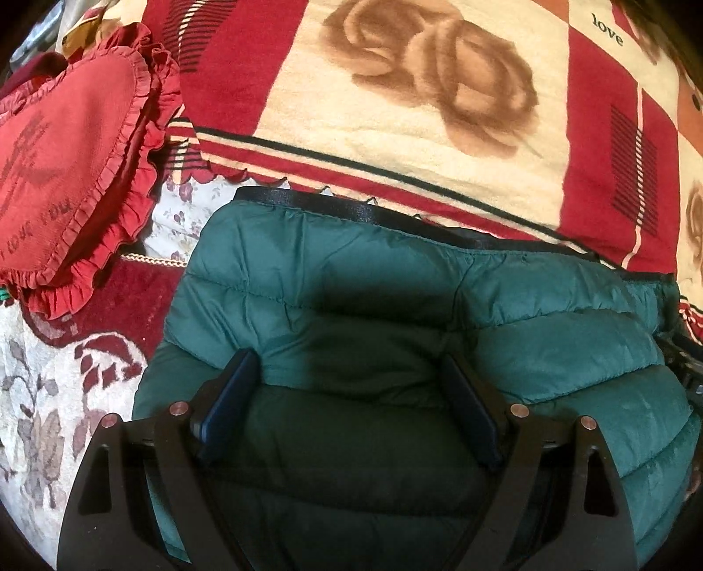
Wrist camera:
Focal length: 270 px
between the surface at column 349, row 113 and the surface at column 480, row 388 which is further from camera The surface at column 349, row 113
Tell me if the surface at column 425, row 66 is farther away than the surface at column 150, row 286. No
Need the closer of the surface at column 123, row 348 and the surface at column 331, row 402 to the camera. The surface at column 331, row 402
